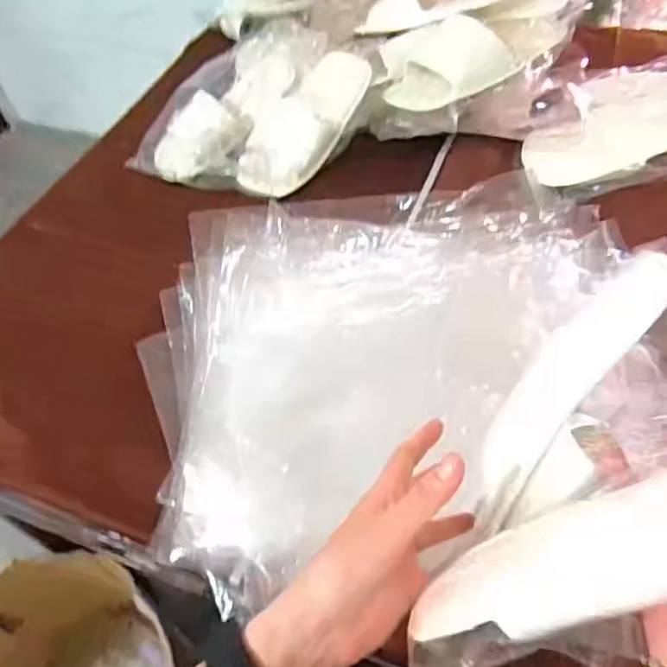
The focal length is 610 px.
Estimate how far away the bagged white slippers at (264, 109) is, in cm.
80.4
